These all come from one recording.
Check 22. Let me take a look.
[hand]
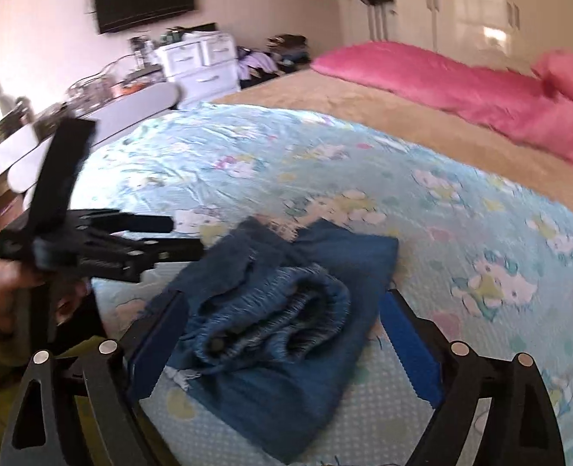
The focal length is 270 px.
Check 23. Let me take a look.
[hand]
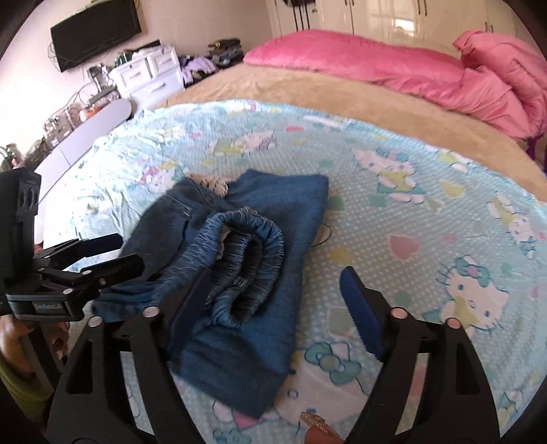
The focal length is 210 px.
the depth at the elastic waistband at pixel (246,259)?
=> 15.4 cm
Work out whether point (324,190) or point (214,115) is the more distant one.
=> point (214,115)
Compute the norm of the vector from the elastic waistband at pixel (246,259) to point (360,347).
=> 11.1 cm
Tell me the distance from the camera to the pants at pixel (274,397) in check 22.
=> 17.8 cm
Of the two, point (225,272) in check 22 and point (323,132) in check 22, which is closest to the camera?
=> point (225,272) in check 22
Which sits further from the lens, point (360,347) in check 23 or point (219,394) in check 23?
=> point (360,347) in check 23
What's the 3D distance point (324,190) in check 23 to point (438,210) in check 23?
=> 14.3 cm
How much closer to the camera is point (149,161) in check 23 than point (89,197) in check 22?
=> 12.2 cm
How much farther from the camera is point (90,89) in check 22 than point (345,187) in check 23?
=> 94.7 cm
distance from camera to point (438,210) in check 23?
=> 19.0 cm
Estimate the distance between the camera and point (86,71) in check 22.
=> 112.9 cm
